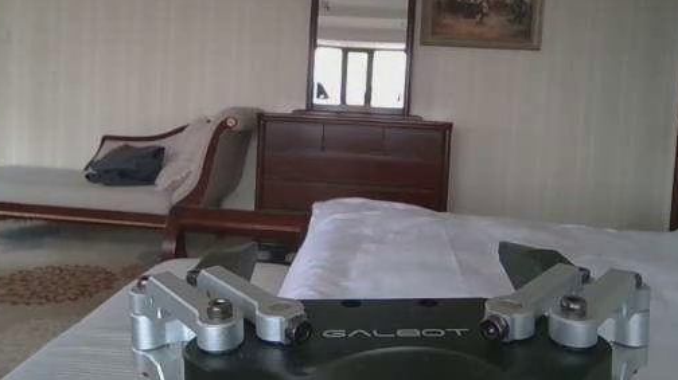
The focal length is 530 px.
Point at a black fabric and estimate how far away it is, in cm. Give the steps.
Pixel: (125, 165)
Opposite edges: (89, 165), (162, 165)
Apparent size = 162 - 89 = 73 px
Real size ≈ 44.3 cm
Distance = focal length · real size / apparent size = 530 · 44.3 / 73 = 321.6 cm
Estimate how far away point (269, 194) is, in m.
3.21
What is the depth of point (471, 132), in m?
3.63
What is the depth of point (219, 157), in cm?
304.2
